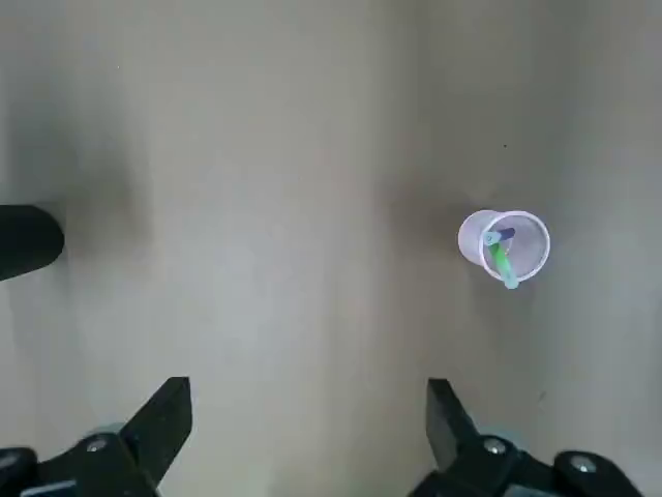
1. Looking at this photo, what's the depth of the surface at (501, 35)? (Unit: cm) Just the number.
54.7
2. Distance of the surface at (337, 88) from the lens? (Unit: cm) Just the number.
55.7
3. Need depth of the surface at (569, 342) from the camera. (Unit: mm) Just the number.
627
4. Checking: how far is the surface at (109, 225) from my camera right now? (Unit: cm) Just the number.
58.5
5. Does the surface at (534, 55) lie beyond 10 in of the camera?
yep
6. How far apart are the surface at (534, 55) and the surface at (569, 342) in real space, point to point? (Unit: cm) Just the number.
43.1
